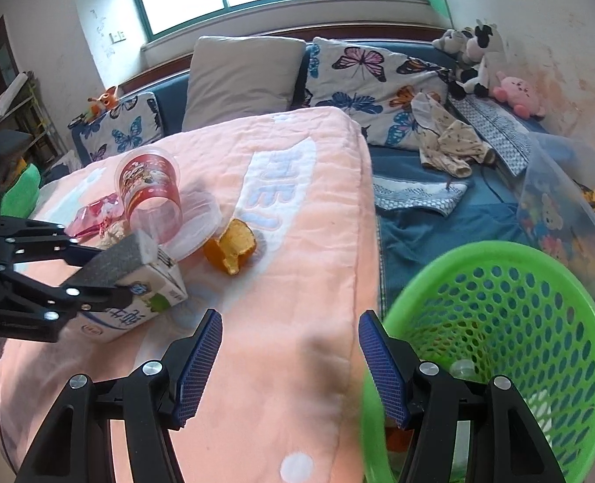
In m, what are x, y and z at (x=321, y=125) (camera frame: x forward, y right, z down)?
(0.415, 0.041, -0.191)

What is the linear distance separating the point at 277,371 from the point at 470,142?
3.068 feet

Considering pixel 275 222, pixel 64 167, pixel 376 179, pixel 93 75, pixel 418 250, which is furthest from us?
pixel 64 167

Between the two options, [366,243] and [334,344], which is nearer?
[334,344]

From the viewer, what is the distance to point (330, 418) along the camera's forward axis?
0.145 metres

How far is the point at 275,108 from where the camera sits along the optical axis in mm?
998

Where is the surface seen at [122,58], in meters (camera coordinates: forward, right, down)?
(1.218, -1.167, -1.245)

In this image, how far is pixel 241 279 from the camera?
23.5 centimetres

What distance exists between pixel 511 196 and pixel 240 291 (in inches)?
33.30

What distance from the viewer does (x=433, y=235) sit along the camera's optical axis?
1.969ft

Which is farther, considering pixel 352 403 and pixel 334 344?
pixel 334 344

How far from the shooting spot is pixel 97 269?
166mm

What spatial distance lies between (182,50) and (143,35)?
45.7 centimetres

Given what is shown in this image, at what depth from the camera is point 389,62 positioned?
2.794 feet

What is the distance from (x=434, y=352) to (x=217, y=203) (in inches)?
14.07

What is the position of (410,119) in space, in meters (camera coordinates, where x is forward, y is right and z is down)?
(0.850, 0.411, -0.443)

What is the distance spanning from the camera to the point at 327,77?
0.920m

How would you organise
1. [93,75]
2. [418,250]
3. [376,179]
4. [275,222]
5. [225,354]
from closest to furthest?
[225,354]
[275,222]
[418,250]
[376,179]
[93,75]

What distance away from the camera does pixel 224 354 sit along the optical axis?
0.617 ft

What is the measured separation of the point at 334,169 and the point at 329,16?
5.417 ft

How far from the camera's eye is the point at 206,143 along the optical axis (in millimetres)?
447

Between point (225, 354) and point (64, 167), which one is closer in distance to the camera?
point (225, 354)

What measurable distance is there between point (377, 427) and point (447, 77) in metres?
1.217
